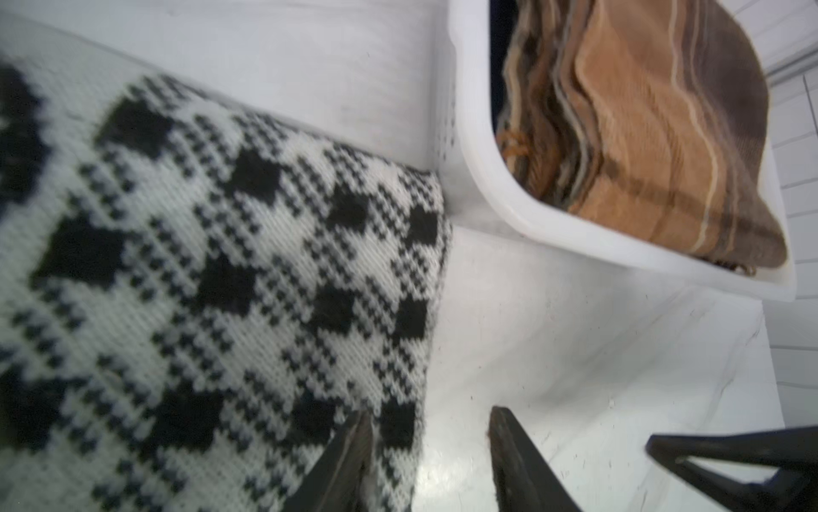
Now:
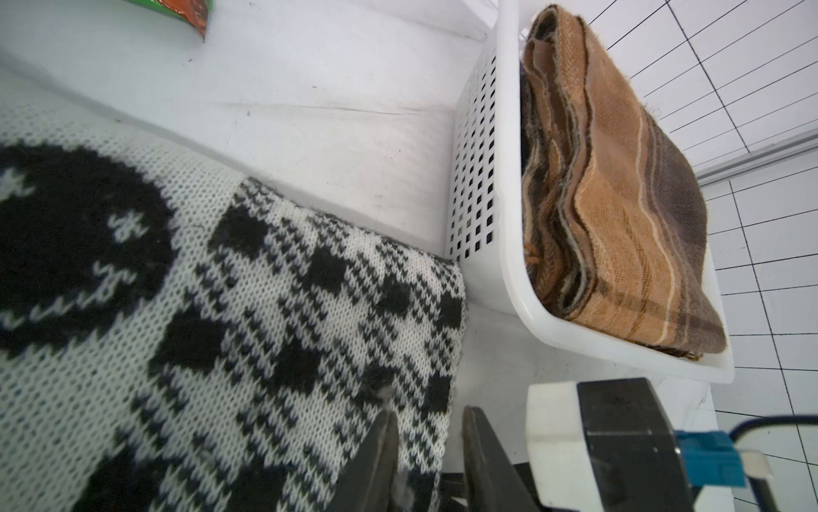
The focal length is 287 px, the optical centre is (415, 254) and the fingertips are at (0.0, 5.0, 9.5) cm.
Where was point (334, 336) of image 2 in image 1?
[272, 253]
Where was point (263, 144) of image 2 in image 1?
[191, 47]
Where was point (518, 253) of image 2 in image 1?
[482, 122]
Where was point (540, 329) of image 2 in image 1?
[523, 221]
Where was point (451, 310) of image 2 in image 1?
[423, 225]
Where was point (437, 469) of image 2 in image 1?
[417, 398]
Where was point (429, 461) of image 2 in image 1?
[407, 391]
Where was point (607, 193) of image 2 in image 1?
[624, 62]
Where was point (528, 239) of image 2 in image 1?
[516, 124]
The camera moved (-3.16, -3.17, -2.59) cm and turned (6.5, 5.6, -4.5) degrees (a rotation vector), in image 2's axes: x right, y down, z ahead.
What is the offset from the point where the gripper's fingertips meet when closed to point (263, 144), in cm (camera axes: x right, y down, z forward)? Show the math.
In image 1: (191, 47)
Lens distortion: small
Corrected for the turn = (191, 47) rotated by (-6.5, -5.6, 4.5) degrees = (179, 62)
Disparity in x = 179 - 263 = -84 px
Pixels from centre = 179 - 415 = -236 px
Depth = (focal length * move right - pixels from centre * move ahead) / disparity = (287 * (-3.16) - (-236) * (-2.59)) / (-84) = (-906.92 - 611.24) / (-84) = -1518.16 / (-84) = 18.1 cm
Right of the camera ~ -9.7 cm
Down from the camera ~ -6.6 cm
Offset = (right, down, depth) - fingertips = (-9.7, -6.6, 18.1) - (0.0, 5.0, 9.5) = (-9.7, -11.6, 8.6) cm
Between the fingers? no
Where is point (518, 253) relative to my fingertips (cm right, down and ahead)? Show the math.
In image 1: (482, 122)
Lens distortion: small
Corrected for the turn = (482, 122) rotated by (-6.5, -5.6, 4.5) degrees = (459, 166)
Disparity in y = 166 - 253 = -87 px
Pixels from centre = 166 - 254 = -88 px
Depth = (focal length * move down - pixels from centre * move ahead) / disparity = (287 * (-3.17) - (-88) * (-2.59)) / (-87) = (-909.79 - 227.92) / (-87) = -1137.71 / (-87) = 13.1 cm
Right of the camera = (x - centre x) * depth / focal length = (518 - 415) * 13.1 / 287 = 4.7 cm
Down from the camera = (y - centre y) * depth / focal length = (253 - 254) * 13.1 / 287 = 0.0 cm
Offset = (right, down, depth) - fingertips = (4.7, 0.0, 13.1) - (0.0, 5.0, 9.5) = (4.7, -5.0, 3.6) cm
Between the fingers? no
